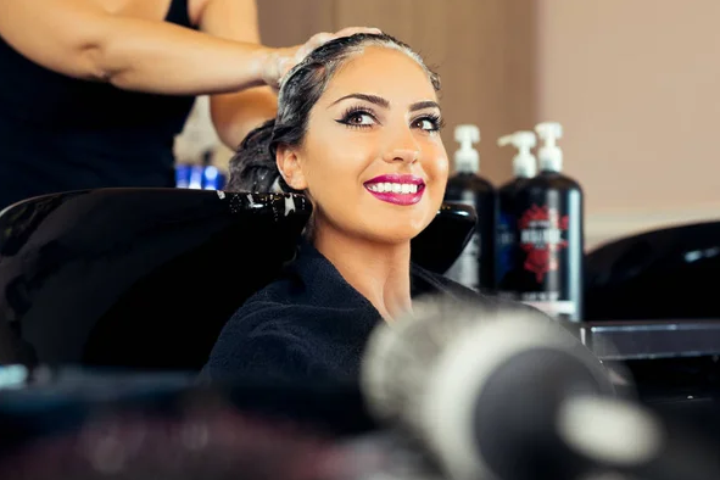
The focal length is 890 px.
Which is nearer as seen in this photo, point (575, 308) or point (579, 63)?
point (575, 308)

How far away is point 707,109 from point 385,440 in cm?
174

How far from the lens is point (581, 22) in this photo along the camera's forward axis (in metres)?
2.02

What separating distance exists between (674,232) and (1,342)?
920 millimetres

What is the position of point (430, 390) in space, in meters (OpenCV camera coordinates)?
(0.02, 0.04, 0.24)

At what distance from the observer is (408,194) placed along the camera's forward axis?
31.5 inches

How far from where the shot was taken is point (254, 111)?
1118mm

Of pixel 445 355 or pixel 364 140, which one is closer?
pixel 445 355

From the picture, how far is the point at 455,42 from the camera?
214cm

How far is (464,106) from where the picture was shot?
2152 mm

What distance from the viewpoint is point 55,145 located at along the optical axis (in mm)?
1181

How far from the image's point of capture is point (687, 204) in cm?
183

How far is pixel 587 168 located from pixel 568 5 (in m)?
0.38

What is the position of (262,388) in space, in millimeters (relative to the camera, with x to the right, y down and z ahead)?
(-28, 43, 260)

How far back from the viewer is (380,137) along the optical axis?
80cm

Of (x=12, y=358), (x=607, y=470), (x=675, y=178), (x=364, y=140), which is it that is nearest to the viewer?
(x=607, y=470)

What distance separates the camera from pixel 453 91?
84.4 inches

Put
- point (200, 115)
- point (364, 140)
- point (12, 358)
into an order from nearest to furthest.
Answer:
point (12, 358) → point (364, 140) → point (200, 115)

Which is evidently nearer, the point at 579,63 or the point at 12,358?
the point at 12,358

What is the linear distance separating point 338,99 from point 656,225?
124 centimetres

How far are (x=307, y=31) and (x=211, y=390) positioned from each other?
2.27m

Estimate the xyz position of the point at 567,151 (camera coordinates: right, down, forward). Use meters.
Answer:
(0.47, -0.20, 2.04)

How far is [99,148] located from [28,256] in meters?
0.64
